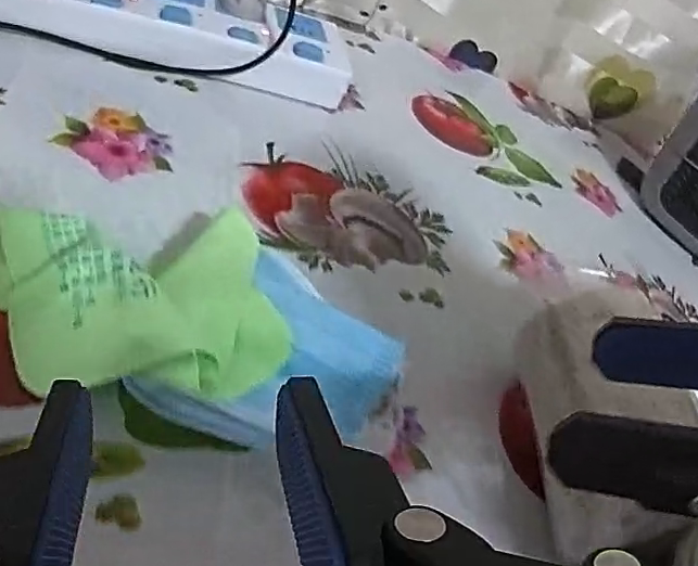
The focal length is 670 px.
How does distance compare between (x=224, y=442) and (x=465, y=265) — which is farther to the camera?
(x=465, y=265)

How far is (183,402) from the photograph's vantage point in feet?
0.690

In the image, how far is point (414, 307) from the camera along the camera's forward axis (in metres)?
0.319

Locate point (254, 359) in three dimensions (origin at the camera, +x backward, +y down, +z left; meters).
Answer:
(-0.217, 0.025, 0.030)

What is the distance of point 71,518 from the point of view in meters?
0.088

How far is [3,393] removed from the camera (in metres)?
0.196

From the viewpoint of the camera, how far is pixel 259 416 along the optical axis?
0.215 metres

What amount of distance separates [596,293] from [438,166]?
167 mm

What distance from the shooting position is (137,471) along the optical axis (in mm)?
204

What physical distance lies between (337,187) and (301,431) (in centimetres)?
26.0

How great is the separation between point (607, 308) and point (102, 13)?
0.302 metres

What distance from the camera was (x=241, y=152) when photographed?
1.113 feet

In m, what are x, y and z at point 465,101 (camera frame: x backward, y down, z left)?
(-0.513, -0.140, -0.096)

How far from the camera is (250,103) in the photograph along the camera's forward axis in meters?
0.374

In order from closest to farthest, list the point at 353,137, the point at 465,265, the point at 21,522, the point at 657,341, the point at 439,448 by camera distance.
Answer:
the point at 21,522 → the point at 657,341 → the point at 439,448 → the point at 465,265 → the point at 353,137

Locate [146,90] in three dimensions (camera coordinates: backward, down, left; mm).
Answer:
(-340, -105, 108)

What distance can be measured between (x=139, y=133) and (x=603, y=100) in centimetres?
46.9

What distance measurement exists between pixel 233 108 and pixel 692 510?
1.026 ft

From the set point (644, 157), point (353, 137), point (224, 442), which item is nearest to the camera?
point (224, 442)

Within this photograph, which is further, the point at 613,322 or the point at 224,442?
the point at 224,442

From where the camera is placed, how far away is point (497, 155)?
477 millimetres

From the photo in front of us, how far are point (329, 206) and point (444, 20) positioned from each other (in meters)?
0.270
